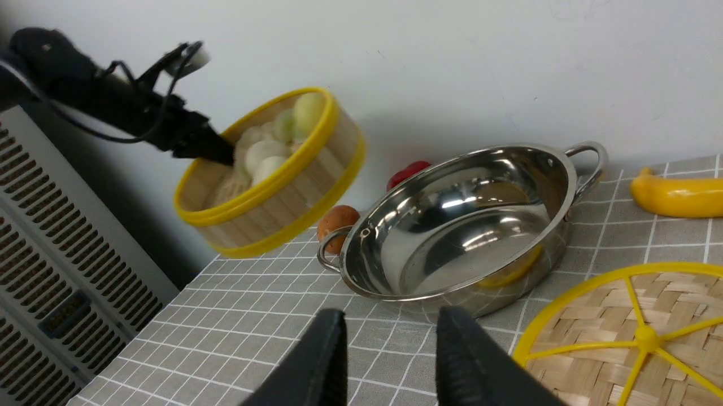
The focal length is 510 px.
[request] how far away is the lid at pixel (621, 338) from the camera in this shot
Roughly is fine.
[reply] 15 in
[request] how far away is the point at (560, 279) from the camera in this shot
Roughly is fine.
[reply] 19 in
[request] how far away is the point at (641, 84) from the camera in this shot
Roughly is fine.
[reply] 21 in
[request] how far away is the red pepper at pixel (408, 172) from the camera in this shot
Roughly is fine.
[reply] 29 in
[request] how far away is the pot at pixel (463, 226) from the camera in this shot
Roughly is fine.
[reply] 26 in
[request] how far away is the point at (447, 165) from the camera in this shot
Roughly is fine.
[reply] 26 in
